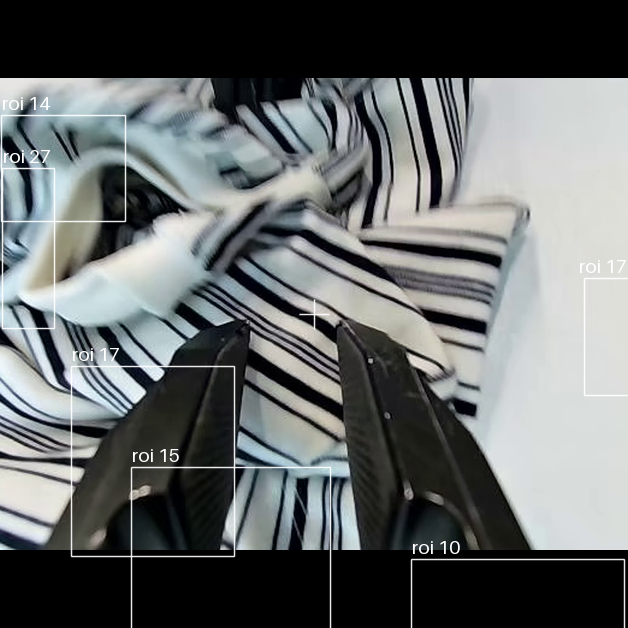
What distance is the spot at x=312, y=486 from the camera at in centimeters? I'd say 9.8 centimeters.
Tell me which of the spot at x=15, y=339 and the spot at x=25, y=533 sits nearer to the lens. The spot at x=25, y=533 is in front.
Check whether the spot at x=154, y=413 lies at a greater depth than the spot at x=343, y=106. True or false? false
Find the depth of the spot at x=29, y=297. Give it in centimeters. 10.6 centimeters, roughly.
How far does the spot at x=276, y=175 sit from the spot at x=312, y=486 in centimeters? Close to 10.6 centimeters.
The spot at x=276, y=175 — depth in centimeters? Somewhere near 13.6 centimeters.
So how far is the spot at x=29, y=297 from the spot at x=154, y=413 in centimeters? Around 7.6 centimeters, point to point.
